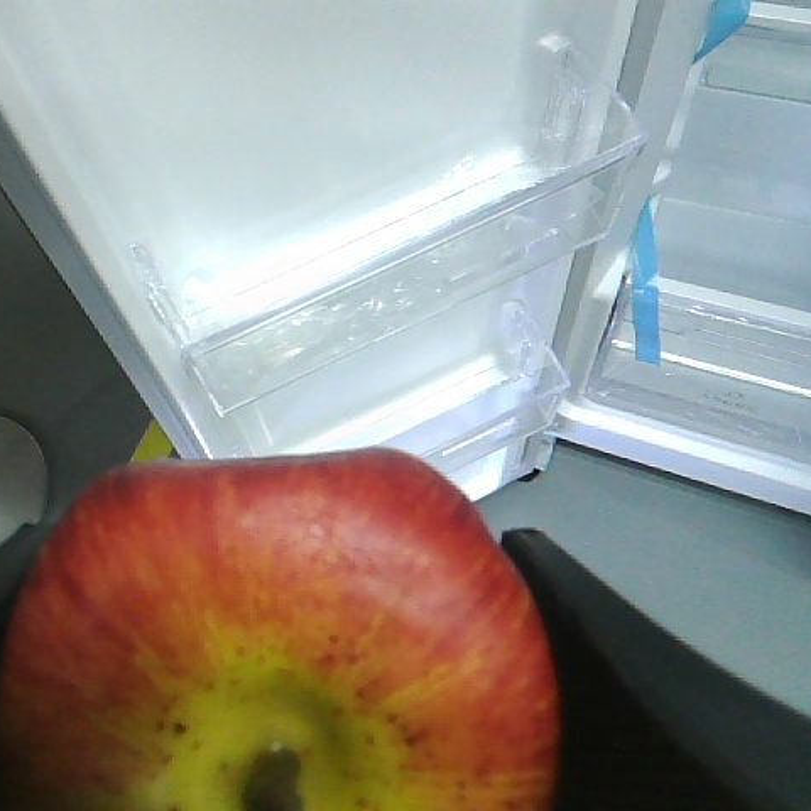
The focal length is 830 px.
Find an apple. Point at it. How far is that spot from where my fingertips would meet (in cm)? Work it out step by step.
Where the fingertips would meet: at (289, 593), depth: about 12.0 cm
Apple: at (293, 632), depth: about 8.5 cm
Ahead = object depth - fingertip depth = 8.5 - 12.0 = -3.5 cm
Right of the fingertips: about 0.0 cm
Down from the fingertips: about -0.5 cm
Distance = sqrt(ahead^2 + right^2 + down^2) = sqrt((-3.5)^2 + 0.0^2 + (-0.5)^2) = 3.5 cm
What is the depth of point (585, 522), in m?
1.070
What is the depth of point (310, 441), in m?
0.758
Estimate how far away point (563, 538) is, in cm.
107.2
